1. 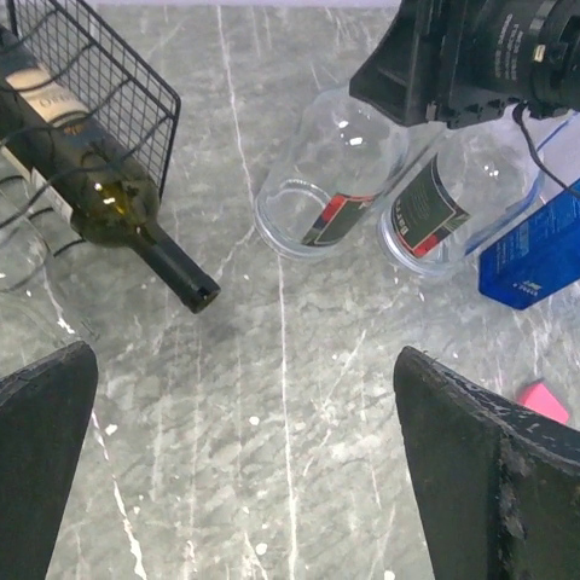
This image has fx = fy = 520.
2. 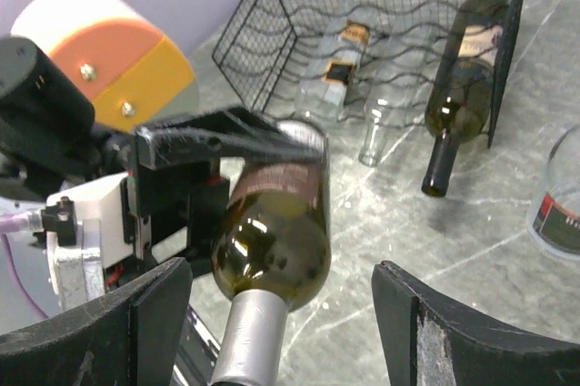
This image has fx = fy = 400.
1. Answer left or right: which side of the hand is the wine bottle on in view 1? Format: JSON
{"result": "left"}
